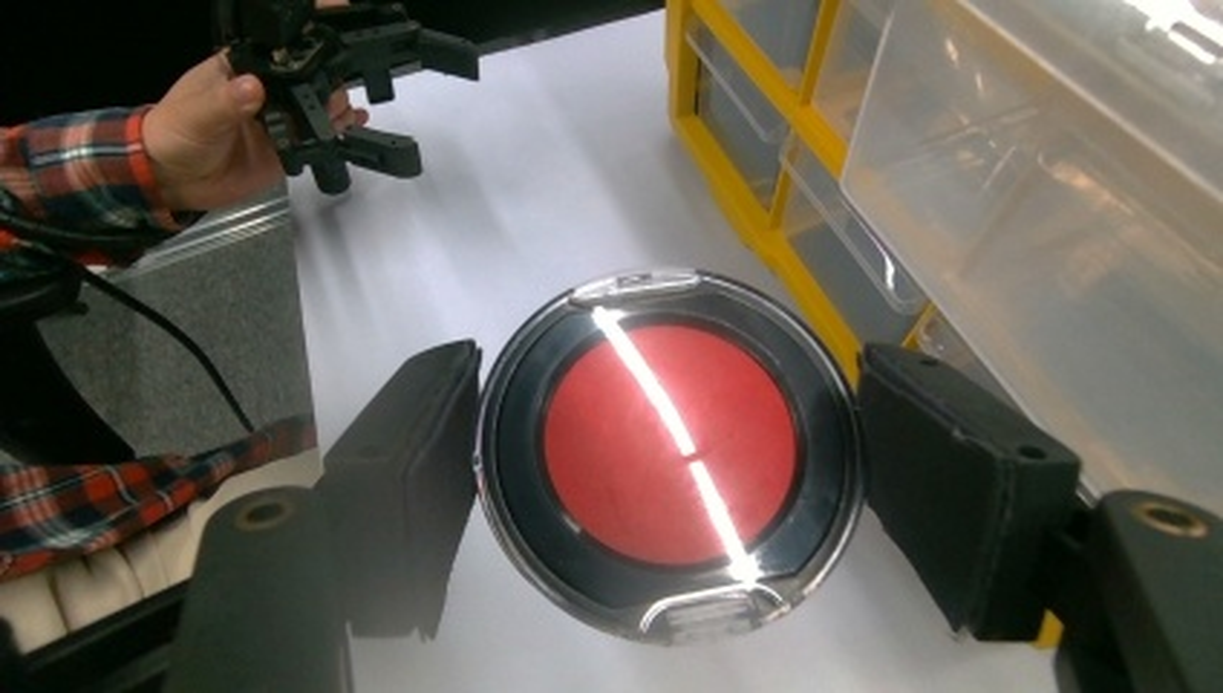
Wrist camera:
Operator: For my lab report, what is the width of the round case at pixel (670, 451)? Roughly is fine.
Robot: about 0.06 m
